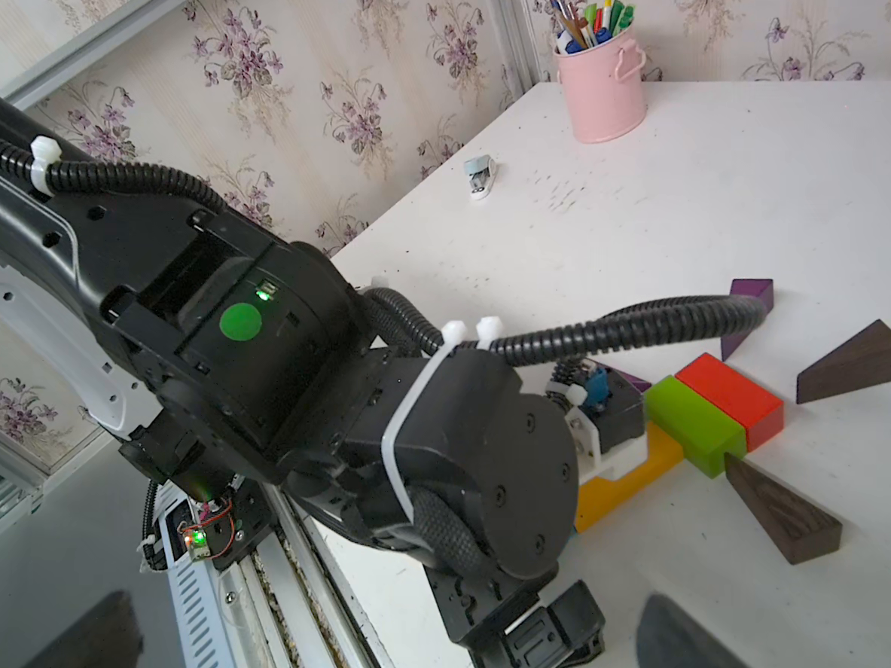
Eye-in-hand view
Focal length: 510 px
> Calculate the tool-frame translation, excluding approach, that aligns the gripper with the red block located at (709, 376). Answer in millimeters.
Shift 232 millimeters right and 96 millimeters down.
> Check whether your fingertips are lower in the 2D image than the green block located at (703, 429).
Yes.
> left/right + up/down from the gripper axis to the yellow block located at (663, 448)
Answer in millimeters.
Go 199 millimeters right and 137 millimeters down.
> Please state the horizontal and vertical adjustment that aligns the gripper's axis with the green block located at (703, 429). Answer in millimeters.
Shift 215 millimeters right and 114 millimeters down.
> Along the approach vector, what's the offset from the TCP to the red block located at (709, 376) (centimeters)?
Something like 24.7 centimeters.
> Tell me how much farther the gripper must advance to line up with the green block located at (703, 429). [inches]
About 8.4 inches along the axis.
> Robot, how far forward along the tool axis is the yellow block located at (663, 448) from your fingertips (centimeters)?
Estimated 22.3 centimeters.
